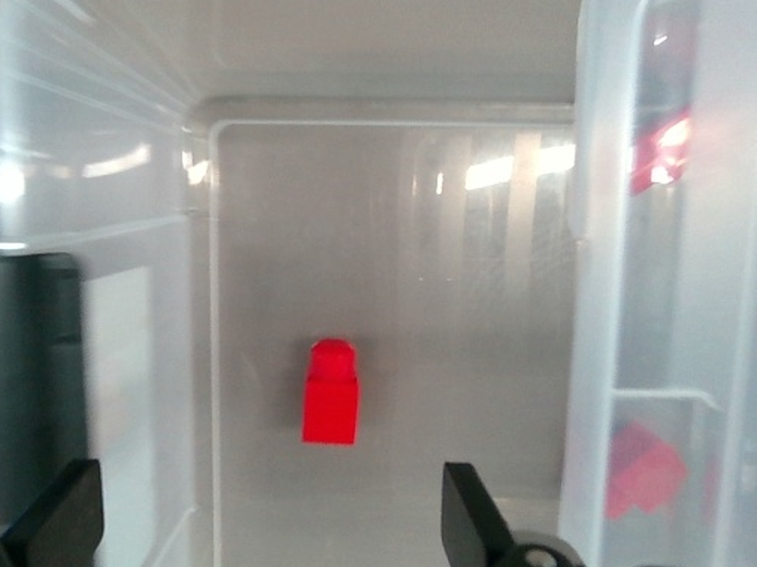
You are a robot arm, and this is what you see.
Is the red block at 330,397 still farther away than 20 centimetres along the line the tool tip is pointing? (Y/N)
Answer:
N.
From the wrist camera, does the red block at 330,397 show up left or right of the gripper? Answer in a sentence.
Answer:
To grasp the red block at 330,397, the jaws have to slide right.
